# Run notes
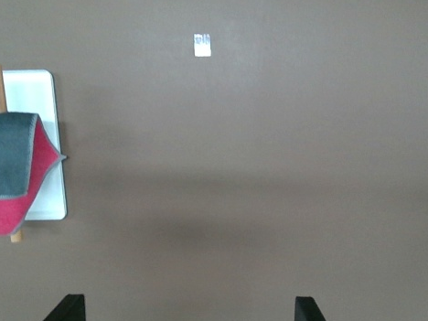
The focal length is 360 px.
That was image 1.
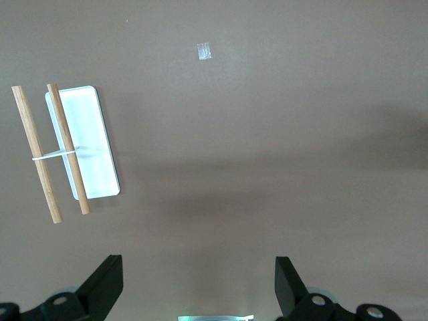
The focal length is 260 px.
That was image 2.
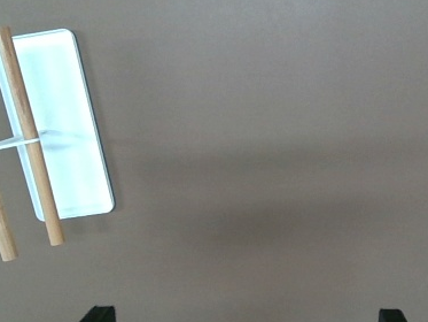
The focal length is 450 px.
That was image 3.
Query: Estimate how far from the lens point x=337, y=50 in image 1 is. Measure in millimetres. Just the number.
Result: 545
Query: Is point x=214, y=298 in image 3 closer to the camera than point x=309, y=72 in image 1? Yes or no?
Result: no
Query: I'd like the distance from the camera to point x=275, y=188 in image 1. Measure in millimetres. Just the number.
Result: 581
